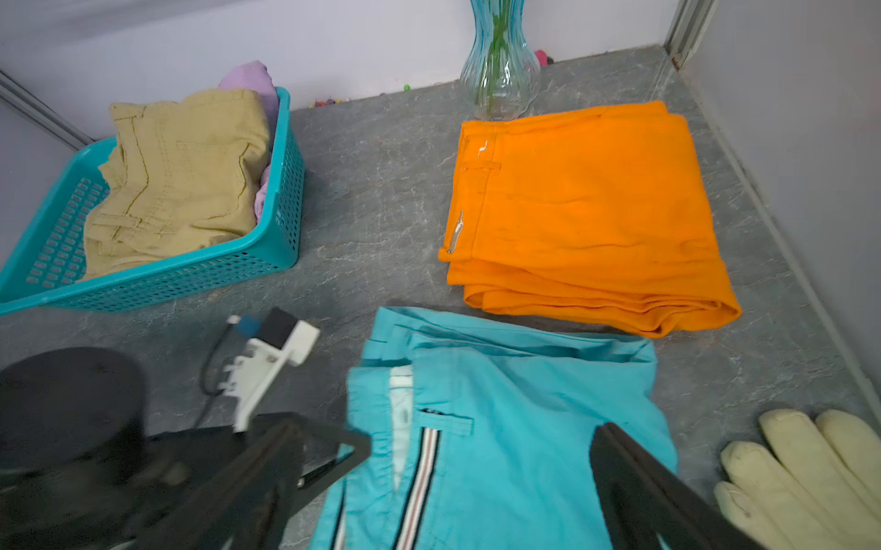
> What is the distance that the fingertips are from the cream glove at (800, 467) (cm)? Tell me briefly.
Measured at the fingertips, my distance to the cream glove at (800, 467) is 33.6 centimetres.
